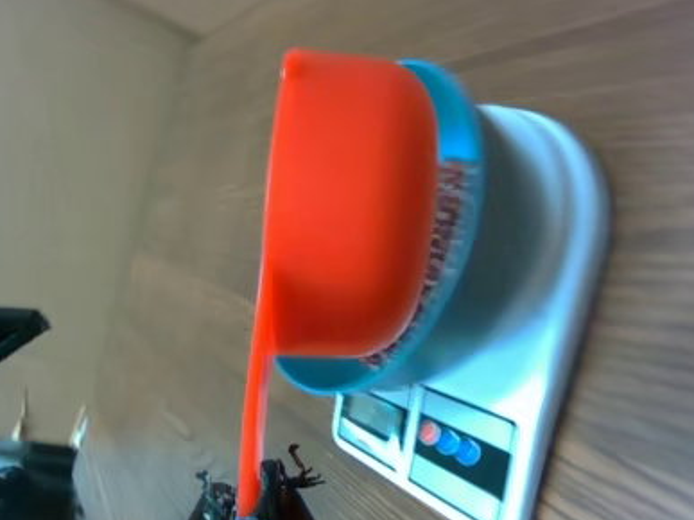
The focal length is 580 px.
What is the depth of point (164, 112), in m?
1.002
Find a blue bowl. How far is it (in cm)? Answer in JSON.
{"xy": [425, 352], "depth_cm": 23.5}
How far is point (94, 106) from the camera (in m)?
0.955
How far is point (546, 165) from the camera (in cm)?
27.1
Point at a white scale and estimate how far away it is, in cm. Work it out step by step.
Location: (449, 436)
Edges: (416, 497), (586, 150)
Apparent size = sqrt((586 - 416)**2 + (497 - 150)**2) = 386 px
True size ~ 19.9 cm
Depth = focal length * true size / apparent size = 580 * 19.9 / 386 = 29.9 cm
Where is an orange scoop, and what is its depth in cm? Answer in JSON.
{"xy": [350, 203], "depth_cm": 9.8}
